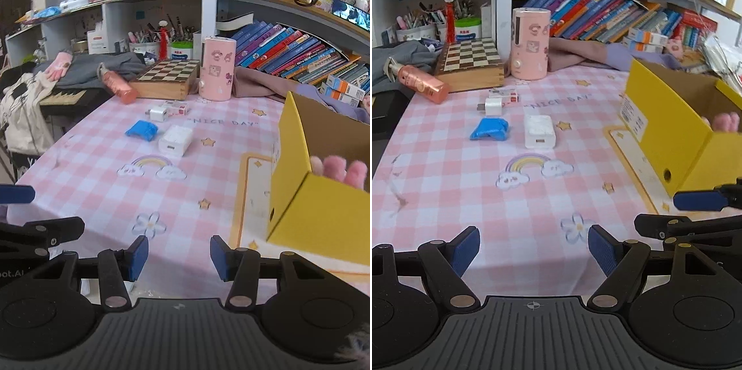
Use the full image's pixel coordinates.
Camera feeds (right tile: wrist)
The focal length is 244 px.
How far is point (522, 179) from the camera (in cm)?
30.8
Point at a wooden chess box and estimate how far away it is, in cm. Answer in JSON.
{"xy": [470, 64], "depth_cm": 47.1}
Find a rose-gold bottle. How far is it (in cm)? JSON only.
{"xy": [421, 83], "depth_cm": 40.6}
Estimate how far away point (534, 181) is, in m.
0.308
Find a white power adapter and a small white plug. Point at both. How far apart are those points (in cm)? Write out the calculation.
White power adapter: at (539, 131), depth ≈ 34.4 cm
Small white plug: at (492, 106), depth ≈ 39.5 cm
Difference across the image ≈ 9.3 cm
Depth difference = 39.5 - 34.4 = 5.1 cm
Straight-line distance = √(difference across the image² + depth difference²) = √(9.3² + 5.1²) = 10.6 cm
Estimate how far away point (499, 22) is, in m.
0.564
